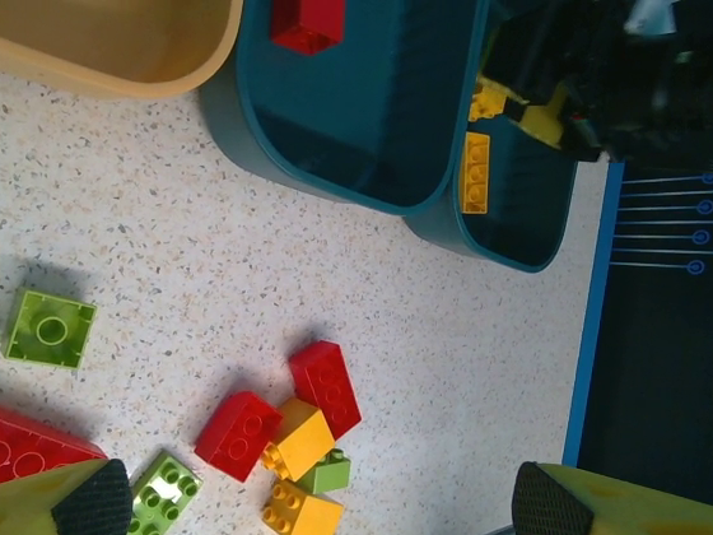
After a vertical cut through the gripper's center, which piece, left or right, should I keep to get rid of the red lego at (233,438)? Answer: Right.
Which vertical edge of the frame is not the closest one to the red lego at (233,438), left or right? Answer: Right.
